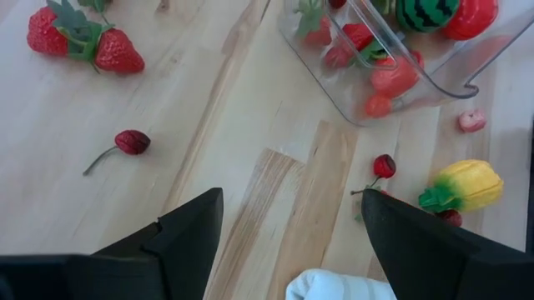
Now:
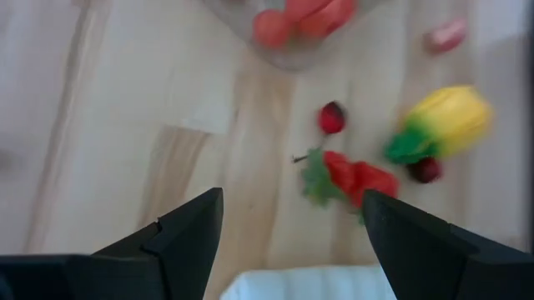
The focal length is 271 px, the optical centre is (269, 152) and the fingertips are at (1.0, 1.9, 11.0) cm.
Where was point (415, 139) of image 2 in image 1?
[443, 194]
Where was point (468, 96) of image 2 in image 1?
[486, 169]
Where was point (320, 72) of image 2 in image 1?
[377, 131]
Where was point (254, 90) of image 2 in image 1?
[330, 135]
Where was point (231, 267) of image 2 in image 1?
[297, 264]
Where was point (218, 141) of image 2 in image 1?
[300, 167]
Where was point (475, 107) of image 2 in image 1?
[491, 178]
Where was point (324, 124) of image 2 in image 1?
[378, 170]
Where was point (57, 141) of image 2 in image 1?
[193, 146]
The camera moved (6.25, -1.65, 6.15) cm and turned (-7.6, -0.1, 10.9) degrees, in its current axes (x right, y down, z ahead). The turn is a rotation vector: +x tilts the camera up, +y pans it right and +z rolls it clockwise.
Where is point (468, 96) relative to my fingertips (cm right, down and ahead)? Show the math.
Same point in image 1: (486, 169)
Lens distortion: small, but the shift is too small to rely on once the turn is undone
Estimated depth ≈ 18.5 cm
Right of the camera ≈ 13.8 cm
Down from the camera ≈ -3.9 cm
From the fingertips = (right, down, depth) - fingertips = (13.8, -3.9, 18.5) - (1.0, 1.9, 11.0) = (12.8, -5.8, 7.5) cm
Between the fingers? no
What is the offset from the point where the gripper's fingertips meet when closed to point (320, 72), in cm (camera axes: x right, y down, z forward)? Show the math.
Same point in image 1: (377, 131)
Lens distortion: small
Without the rotation = (377, 131) rotated by (7.6, 0.1, -10.9) degrees = (371, 74)
Shift in x = 371 - 320 = 51 px
Pixels from centre = 371 - 269 = 102 px
Depth = (focal length * move right - pixels from centre * move ahead) / shift = (271 * 6.25 - 102 * 6.15) / 51 = (1693.75 - 627.3) / 51 = 1066.45 / 51 = 20.9 cm
Right of the camera = (x - centre x) * depth / focal length = (320 - 269) * 20.9 / 271 = 3.9 cm
Down from the camera = (y - centre y) * depth / focal length = (72 - 152) * 20.9 / 271 = -6.2 cm
From the fingertips = (right, down, depth) - fingertips = (3.9, -6.2, 20.9) - (1.0, 1.9, 11.0) = (2.9, -8.1, 9.9) cm
Between the fingers? no
